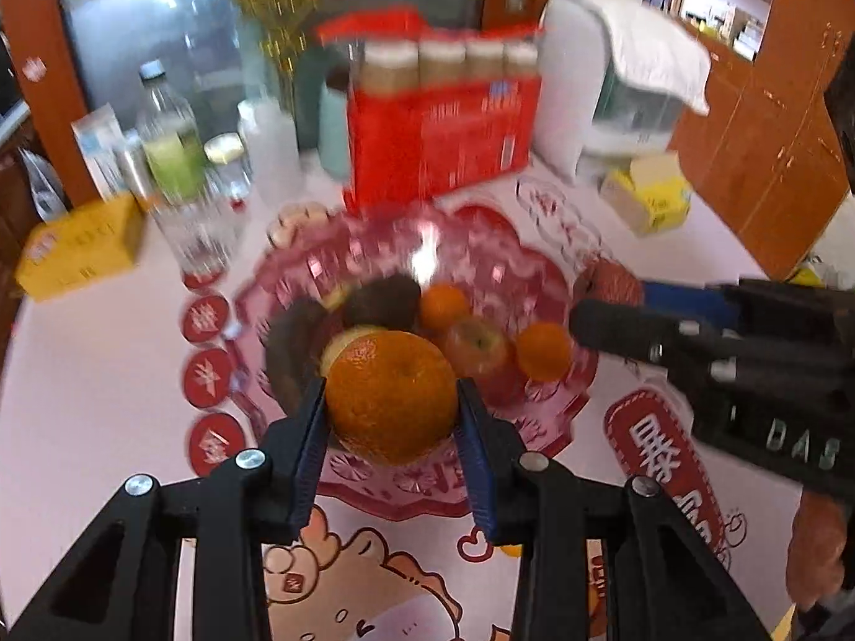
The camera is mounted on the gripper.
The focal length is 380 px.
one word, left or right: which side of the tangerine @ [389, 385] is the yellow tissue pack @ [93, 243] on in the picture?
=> Left
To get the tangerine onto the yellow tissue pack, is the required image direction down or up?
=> Up
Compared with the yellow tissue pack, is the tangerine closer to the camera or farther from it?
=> Closer
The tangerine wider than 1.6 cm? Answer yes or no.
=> Yes
